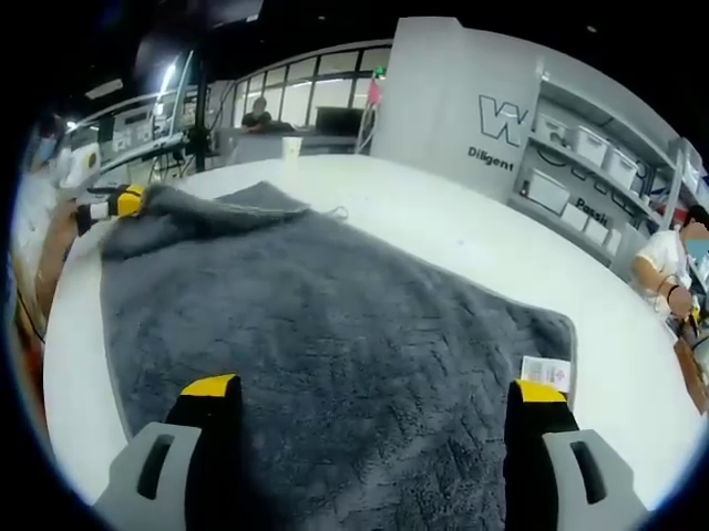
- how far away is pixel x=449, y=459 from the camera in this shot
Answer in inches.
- That's 3.9 inches.
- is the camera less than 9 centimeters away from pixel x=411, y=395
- no
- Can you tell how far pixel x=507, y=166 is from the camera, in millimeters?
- 1897 millimeters, roughly.
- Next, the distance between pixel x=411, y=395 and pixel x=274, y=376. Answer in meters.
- My estimate is 0.088 meters.
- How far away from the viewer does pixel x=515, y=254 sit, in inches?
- Pixel x=515, y=254 sits about 14.5 inches away.
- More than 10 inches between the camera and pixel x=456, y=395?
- no
